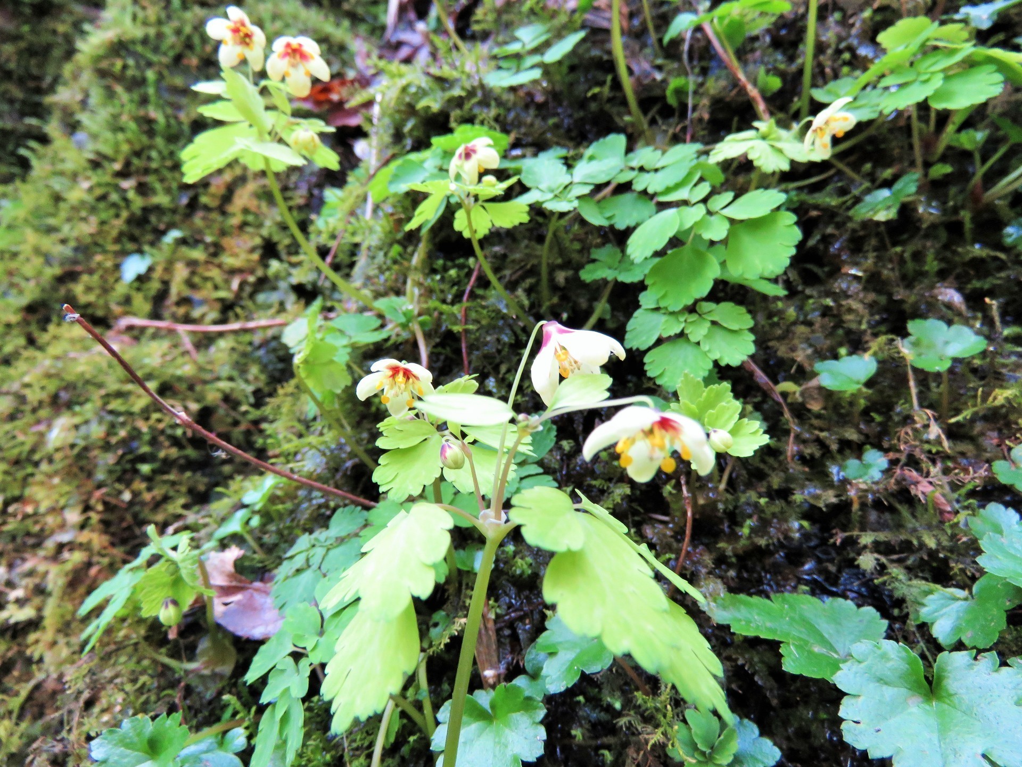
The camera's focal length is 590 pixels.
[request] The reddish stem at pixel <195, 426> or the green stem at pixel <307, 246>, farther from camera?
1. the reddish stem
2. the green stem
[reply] 2
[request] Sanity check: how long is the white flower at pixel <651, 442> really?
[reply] 14 mm
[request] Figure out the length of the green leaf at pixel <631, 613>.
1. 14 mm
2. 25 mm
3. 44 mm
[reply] 2
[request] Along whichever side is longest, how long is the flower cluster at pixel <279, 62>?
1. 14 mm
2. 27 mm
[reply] 2
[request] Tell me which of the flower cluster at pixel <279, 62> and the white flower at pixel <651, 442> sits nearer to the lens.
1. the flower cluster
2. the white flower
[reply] 2
